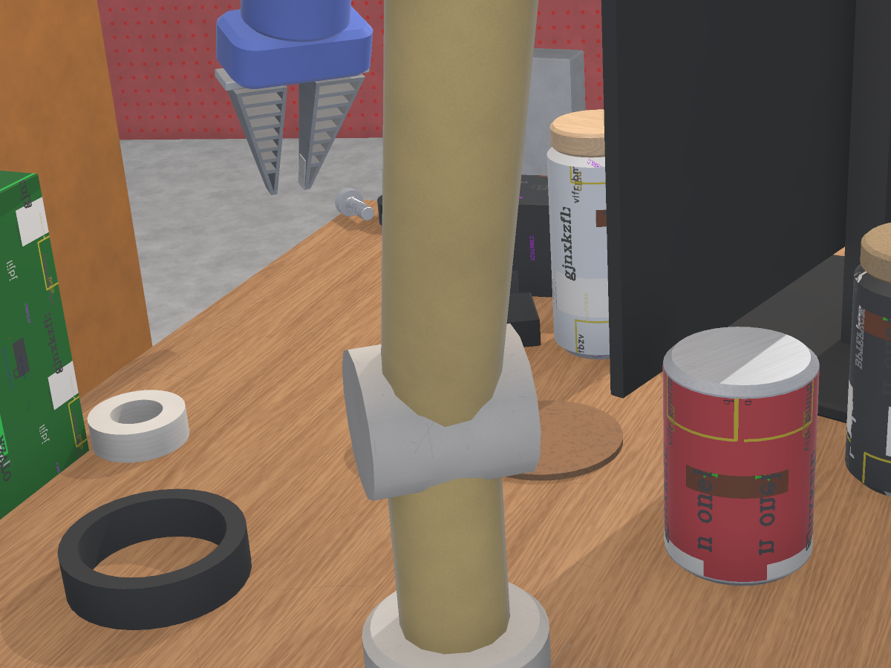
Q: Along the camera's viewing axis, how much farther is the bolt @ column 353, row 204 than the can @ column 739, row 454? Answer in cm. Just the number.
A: 54.9
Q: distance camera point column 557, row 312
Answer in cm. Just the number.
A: 98.7
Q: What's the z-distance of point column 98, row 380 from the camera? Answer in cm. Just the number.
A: 246.2
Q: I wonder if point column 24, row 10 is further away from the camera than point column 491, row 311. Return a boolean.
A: true
